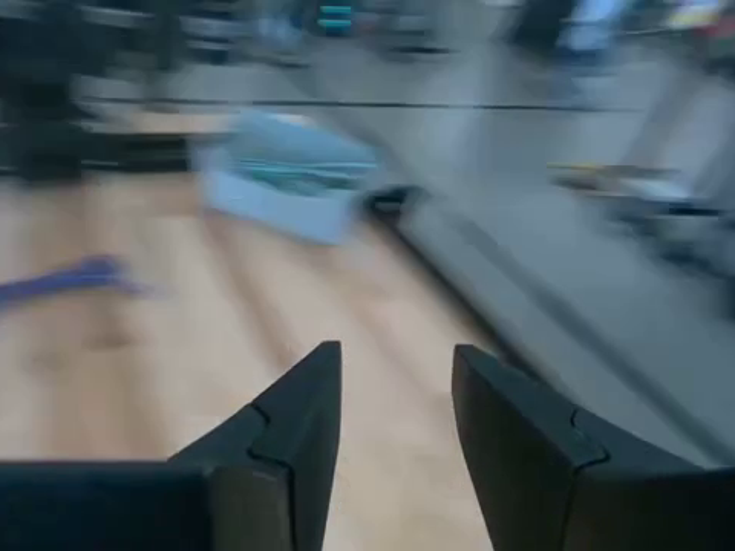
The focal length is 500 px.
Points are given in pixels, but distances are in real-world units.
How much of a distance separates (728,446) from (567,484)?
2.246 metres

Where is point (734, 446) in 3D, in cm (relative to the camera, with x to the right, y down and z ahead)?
(131.7, 61.4, 182.8)

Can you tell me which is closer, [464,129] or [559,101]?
[464,129]

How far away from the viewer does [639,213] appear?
10.887 feet

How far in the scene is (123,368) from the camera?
1.312 ft

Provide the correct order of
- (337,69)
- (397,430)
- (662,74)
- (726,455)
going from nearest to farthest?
(397,430)
(726,455)
(337,69)
(662,74)

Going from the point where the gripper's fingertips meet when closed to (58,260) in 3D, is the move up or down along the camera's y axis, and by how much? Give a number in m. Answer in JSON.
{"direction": "up", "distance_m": 0.033}

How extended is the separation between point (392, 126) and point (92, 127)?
10.262 ft

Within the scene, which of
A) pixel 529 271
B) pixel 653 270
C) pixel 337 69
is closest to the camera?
pixel 529 271

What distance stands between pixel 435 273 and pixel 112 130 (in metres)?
0.464

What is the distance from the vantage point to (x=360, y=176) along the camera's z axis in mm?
668

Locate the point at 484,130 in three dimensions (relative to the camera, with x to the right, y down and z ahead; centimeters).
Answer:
(91.9, -113.9, 397.3)

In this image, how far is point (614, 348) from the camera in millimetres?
2121

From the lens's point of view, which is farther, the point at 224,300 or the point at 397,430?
the point at 224,300

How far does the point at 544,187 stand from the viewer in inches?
131.91

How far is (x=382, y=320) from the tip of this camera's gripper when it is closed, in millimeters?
418

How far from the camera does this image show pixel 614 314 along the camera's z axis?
2.329 m

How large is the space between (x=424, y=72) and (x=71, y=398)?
16.375ft

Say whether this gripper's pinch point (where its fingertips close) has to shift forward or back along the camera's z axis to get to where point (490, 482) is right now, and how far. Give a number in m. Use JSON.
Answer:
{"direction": "back", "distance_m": 0.024}

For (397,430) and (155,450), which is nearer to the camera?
(155,450)

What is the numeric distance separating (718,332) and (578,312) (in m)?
0.761

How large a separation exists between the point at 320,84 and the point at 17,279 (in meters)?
3.750

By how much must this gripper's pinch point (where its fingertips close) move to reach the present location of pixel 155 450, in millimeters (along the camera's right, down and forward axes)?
(-159, 107, 243)

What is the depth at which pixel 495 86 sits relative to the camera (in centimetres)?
509.4

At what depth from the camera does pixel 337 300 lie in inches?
21.00

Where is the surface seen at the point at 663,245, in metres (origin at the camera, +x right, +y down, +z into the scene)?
(1.746, -0.176, 2.998)

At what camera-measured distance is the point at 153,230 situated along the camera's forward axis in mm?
550
